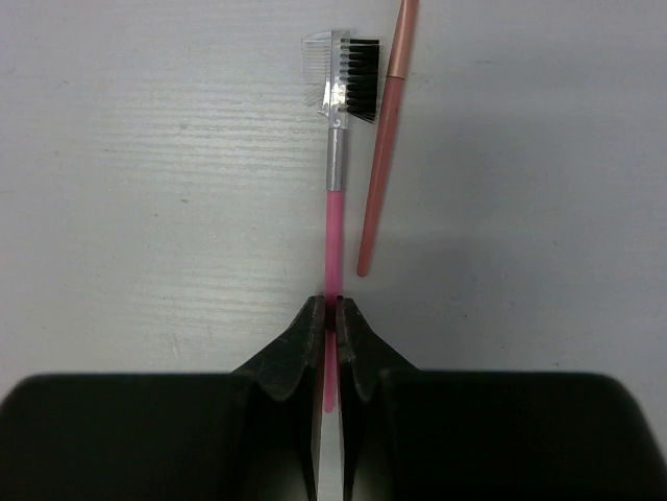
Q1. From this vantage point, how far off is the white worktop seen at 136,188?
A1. approx. 14.5 cm

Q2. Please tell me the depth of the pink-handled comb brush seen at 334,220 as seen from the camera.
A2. approx. 14.2 cm

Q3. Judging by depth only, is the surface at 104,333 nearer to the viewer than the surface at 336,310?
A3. no

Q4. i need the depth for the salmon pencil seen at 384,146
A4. approx. 13.5 cm

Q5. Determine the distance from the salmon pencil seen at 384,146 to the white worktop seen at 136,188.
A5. approx. 8.8 cm

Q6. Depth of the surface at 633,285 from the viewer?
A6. approx. 14.1 cm

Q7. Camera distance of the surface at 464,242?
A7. approx. 14.2 cm

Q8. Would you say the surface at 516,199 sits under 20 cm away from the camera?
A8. yes

